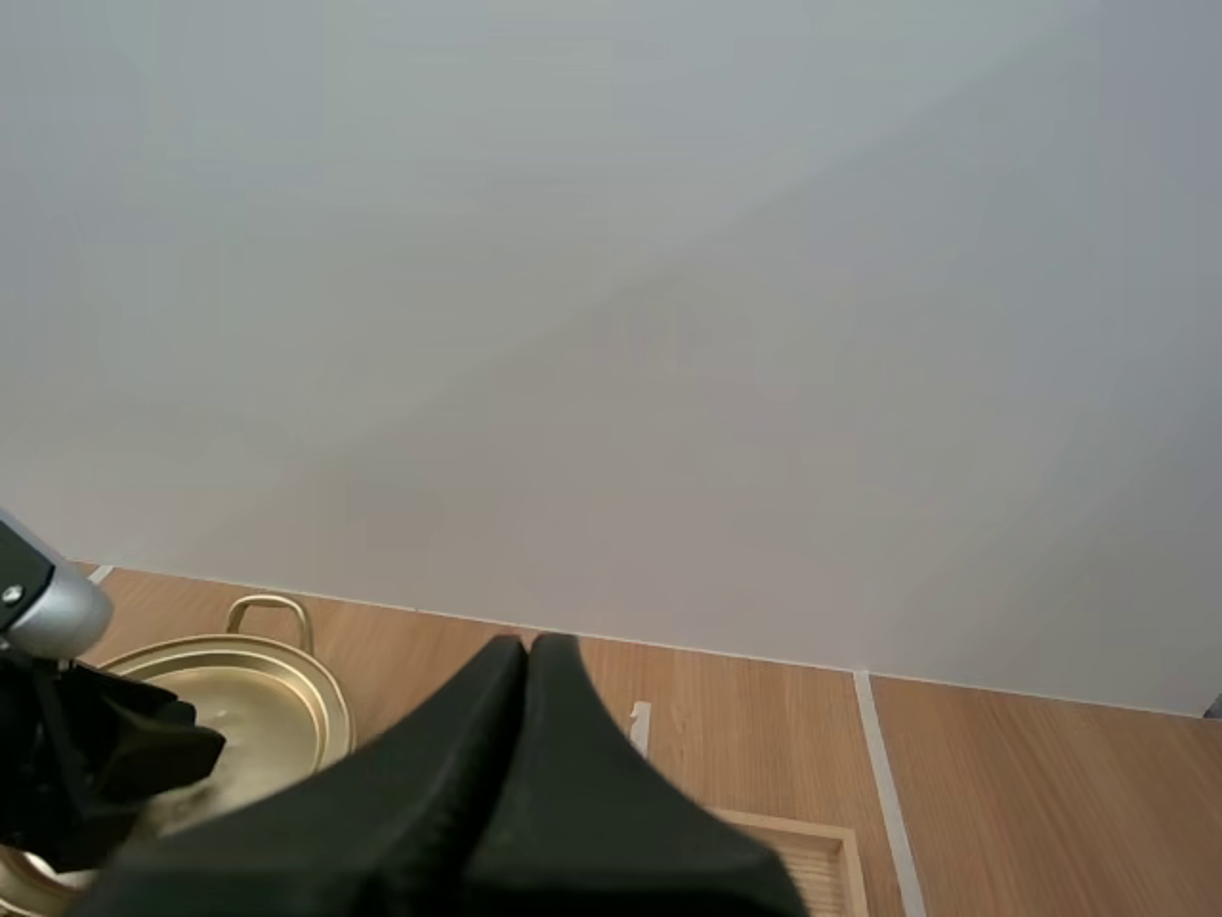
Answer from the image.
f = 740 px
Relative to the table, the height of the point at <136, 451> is 0.120 m.
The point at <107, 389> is 0.171 m above the table.
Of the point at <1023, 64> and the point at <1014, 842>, the point at <1023, 64> is higher.
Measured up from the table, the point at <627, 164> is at 0.348 m.
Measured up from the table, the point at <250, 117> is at 0.355 m.
